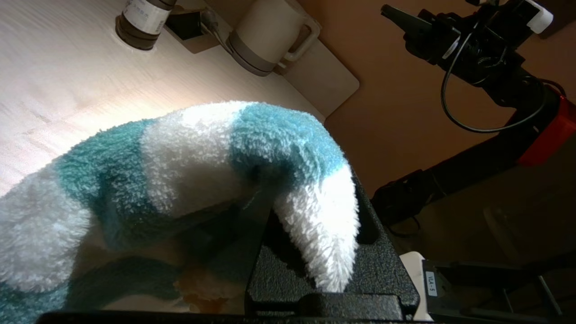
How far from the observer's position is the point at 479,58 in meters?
0.414

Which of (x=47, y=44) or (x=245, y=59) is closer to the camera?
(x=47, y=44)

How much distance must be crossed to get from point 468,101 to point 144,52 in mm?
762

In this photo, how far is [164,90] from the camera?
497 mm

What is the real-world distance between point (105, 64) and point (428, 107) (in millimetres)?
742

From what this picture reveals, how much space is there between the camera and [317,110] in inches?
35.66

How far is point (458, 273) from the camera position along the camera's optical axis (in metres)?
0.412

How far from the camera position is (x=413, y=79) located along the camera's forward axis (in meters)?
0.766

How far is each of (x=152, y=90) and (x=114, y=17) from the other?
0.569ft

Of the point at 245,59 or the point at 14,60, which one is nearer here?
the point at 14,60

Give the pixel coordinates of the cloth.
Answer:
(202,153)

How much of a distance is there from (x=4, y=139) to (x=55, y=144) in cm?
4.0

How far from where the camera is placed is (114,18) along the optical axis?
517mm

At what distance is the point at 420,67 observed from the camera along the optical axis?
0.748m

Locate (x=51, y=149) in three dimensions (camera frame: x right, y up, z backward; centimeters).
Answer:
(-25.9, 1.9, -31.5)

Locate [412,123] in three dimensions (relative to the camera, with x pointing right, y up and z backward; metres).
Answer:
(0.346, 0.122, -0.823)

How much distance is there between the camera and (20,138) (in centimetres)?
30.1

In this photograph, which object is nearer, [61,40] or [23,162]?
[23,162]
